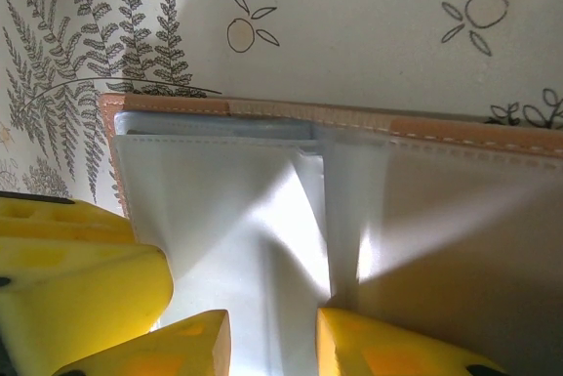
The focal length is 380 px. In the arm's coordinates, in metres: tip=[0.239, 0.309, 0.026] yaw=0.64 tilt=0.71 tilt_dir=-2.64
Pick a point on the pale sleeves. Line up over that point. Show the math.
Pale sleeves: pixel (237, 212)
Spot straight below the gripper: (302, 303)
Offset right in the picture ≈ -0.020 m
Offset up in the picture ≈ 0.022 m
Picture right, in the arm's axes = (cos(yaw), sin(yaw)) = (cos(0.64), sin(0.64)) = (0.802, 0.597)
Picture up, in the arm's axes = (-sin(yaw), cos(yaw)) = (-0.597, 0.802)
Move = offset right * picture right + offset up * picture up = -0.020 * (0.802, 0.597) + 0.022 * (-0.597, 0.802) = (-0.029, 0.006) m
Goal = tip + move = (0.239, 0.309) + (-0.029, 0.006) = (0.210, 0.315) m
Distance to move = sqrt((-0.029)^2 + 0.006^2) = 0.030 m
Lined up before moving (within 0.02 m)? 0.030 >= 0.02, so no
